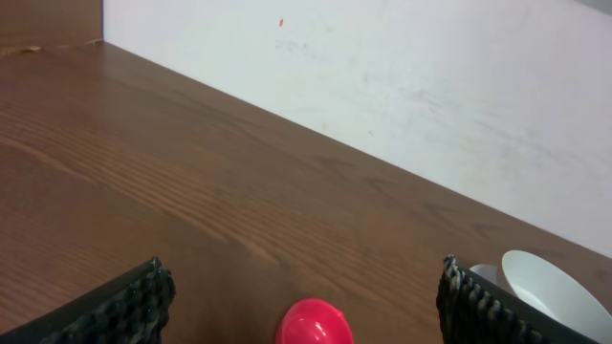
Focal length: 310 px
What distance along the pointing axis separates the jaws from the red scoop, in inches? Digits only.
5
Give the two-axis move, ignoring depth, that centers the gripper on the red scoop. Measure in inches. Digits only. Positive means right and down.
[0, 7]
